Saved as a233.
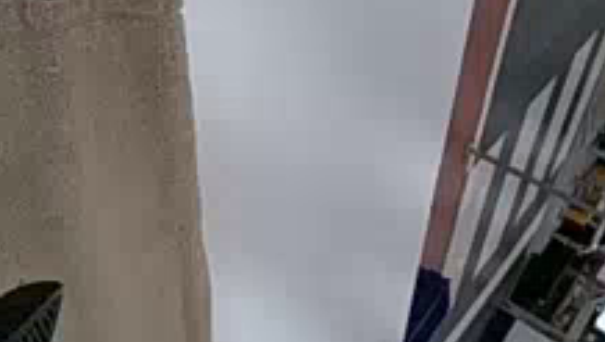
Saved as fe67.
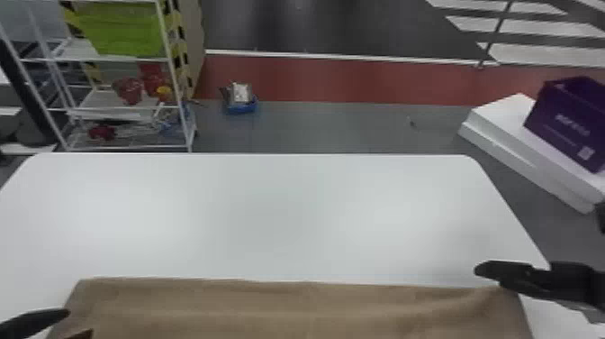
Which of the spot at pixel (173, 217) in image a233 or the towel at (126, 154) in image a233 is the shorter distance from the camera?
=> The towel at (126, 154) in image a233
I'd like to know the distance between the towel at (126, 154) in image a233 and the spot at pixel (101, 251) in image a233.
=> Approximately 57 mm
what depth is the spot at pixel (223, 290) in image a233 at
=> Approximately 455 mm
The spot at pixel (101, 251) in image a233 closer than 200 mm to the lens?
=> No
